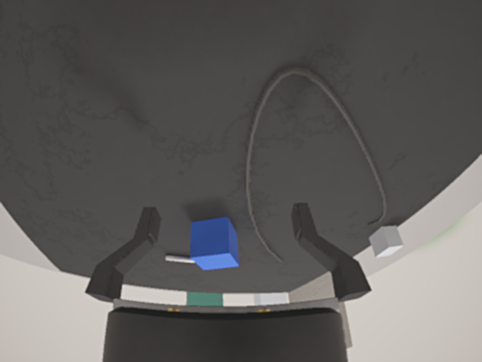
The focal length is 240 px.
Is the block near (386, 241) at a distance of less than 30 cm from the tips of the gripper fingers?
Yep
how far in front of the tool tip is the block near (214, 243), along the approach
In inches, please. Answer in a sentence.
Moving straight along its axis, the tool tip reaches the level of the block near (214, 243) after 0.7 in.
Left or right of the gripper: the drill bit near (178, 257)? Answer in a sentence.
To bring the tool in line with the drill bit near (178, 257), nudge it left.
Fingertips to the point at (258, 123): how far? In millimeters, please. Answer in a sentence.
The straight-line distance between the gripper tips and the point at (258, 123) is 56 mm.
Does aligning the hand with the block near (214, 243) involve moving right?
Nope
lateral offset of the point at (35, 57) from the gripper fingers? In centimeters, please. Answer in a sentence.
The off-center distance of the point at (35, 57) from the gripper centerline is 10.4 cm left.
